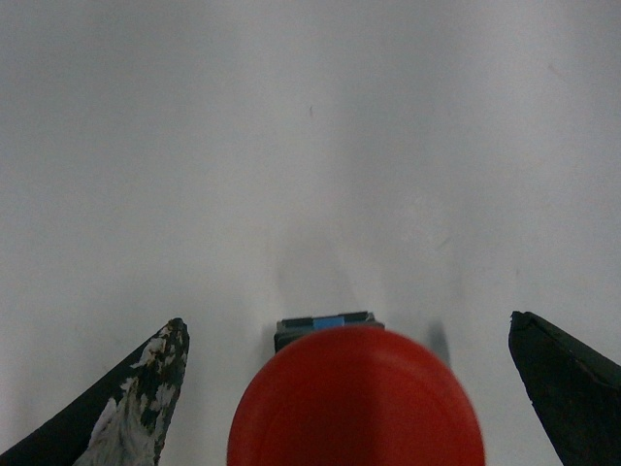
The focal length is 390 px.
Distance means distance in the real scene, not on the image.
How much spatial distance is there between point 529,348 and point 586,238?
6.5 cm

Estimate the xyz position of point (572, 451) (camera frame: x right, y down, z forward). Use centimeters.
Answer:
(5.2, 4.4, 8.0)

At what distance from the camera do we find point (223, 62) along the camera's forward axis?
145 mm

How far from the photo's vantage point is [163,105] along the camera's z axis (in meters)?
0.141

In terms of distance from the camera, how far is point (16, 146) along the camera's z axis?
0.137 m

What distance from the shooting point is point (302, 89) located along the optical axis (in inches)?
5.64

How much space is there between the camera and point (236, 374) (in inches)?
4.76

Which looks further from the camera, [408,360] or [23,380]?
[23,380]

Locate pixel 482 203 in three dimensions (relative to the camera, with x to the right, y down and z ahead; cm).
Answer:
(5.7, -1.3, 13.6)

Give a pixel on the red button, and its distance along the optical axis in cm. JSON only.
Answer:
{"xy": [355, 400], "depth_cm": 6.9}

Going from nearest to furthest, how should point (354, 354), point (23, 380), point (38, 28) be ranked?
point (354, 354) < point (23, 380) < point (38, 28)

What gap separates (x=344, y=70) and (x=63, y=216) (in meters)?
0.112

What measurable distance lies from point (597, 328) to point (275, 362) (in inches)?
4.36

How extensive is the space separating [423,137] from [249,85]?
66 millimetres

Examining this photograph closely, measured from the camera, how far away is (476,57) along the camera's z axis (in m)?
0.148

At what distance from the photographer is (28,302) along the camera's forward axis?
127mm

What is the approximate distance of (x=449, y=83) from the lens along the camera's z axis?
146 millimetres

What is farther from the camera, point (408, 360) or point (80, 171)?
point (80, 171)
